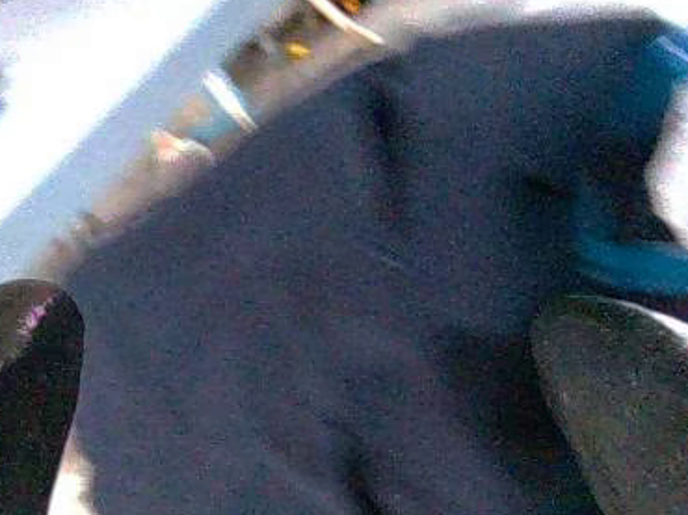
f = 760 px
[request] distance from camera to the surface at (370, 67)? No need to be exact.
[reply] Around 0.12 meters.
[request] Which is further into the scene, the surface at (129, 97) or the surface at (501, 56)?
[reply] The surface at (129, 97).
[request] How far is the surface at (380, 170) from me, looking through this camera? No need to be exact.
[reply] Around 0.12 meters.
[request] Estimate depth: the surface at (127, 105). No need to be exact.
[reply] Around 0.57 meters.
